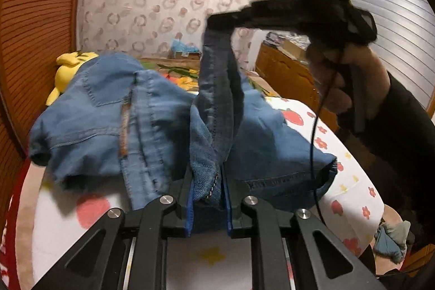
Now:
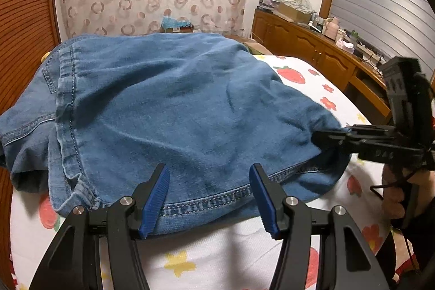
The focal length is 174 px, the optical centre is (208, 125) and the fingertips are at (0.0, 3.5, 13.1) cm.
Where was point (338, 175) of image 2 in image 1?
[324, 197]
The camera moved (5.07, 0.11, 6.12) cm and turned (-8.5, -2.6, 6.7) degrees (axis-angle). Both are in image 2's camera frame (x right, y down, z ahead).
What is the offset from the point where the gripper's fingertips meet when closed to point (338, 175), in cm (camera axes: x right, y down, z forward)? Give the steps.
In image 1: (324, 197)
Lens distortion: too large to triangulate
Estimated depth: about 14.7 cm
Right of the camera: about 14.5 cm
Down from the camera: about 5.6 cm
From the fingertips = (right, down, depth) - fingertips = (14.5, 5.6, 14.7) - (0.0, 3.5, 13.1) = (14.5, 2.1, 1.6) cm
If I closed now, would that point be between the fingertips? no
